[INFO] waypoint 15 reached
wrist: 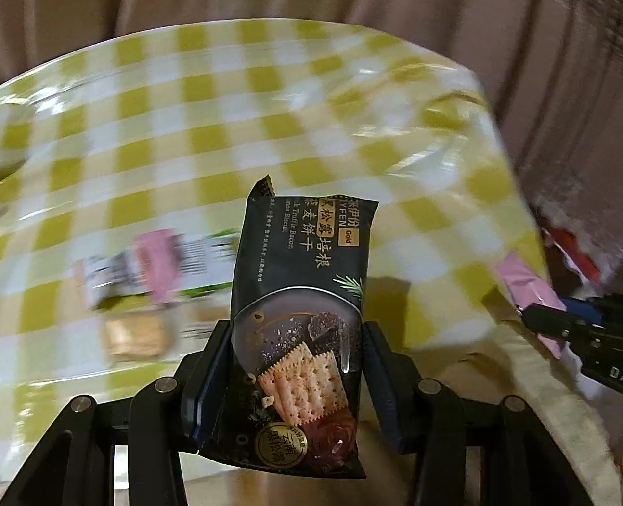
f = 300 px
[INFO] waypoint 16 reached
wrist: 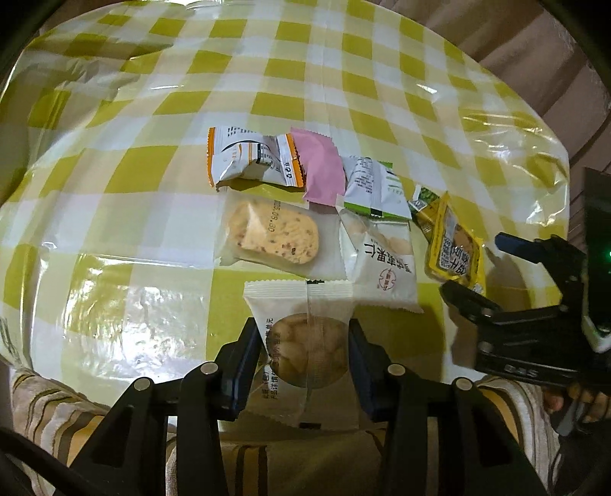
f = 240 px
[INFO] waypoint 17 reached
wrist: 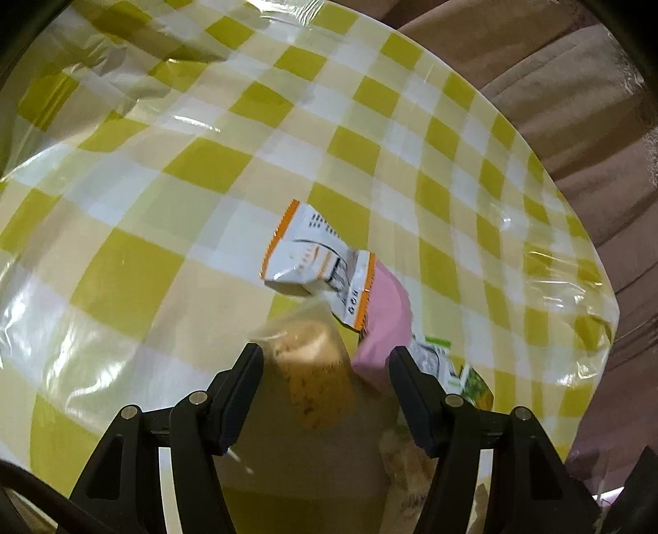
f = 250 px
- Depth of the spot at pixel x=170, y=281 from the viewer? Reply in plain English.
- The spot at pixel x=170, y=281 sits about 114 mm away.
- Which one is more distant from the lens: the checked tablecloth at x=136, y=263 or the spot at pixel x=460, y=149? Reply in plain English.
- The spot at pixel x=460, y=149 is the farther one.
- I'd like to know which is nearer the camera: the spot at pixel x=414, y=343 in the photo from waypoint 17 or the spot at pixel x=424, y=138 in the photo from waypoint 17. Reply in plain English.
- The nearer one is the spot at pixel x=414, y=343 in the photo from waypoint 17.
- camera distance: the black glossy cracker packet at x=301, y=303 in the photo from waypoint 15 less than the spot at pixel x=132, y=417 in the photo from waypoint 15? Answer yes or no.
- No
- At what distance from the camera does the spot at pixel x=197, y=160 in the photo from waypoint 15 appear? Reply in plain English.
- Looks like 355 mm.
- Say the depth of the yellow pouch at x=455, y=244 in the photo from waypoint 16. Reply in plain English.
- About 159 mm.
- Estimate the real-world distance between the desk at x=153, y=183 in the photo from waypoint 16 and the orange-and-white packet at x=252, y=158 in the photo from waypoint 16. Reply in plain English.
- The distance is about 79 mm.
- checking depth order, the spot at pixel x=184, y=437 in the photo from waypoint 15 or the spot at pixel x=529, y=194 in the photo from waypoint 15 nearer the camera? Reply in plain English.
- The spot at pixel x=184, y=437 in the photo from waypoint 15 is nearer the lens.
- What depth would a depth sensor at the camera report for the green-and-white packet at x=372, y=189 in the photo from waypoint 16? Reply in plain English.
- 157 mm.
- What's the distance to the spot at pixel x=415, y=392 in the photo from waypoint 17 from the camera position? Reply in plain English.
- The spot at pixel x=415, y=392 in the photo from waypoint 17 sits about 77 mm away.
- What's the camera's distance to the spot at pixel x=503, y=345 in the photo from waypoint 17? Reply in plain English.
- 220 mm from the camera.
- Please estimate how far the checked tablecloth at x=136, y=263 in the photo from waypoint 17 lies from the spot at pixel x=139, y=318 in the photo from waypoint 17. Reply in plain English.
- That's roughly 31 mm.
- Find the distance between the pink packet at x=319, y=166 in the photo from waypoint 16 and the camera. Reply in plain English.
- I'd estimate 154 mm.
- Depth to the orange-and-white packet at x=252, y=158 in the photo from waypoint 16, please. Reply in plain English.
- 140 mm, roughly.
